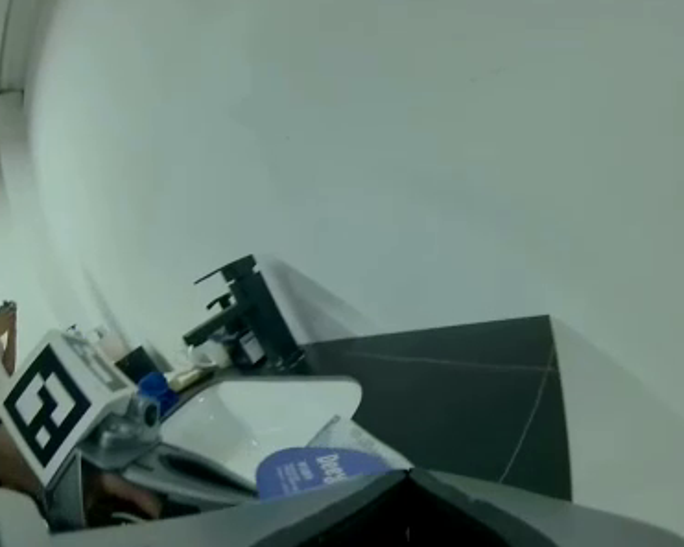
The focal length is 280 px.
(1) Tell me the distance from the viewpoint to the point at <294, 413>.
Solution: 388 millimeters.
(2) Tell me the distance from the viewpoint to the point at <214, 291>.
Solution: 583 millimeters.
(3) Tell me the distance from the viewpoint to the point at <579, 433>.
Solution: 256 millimeters.
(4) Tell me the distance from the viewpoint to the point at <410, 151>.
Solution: 297 millimeters.
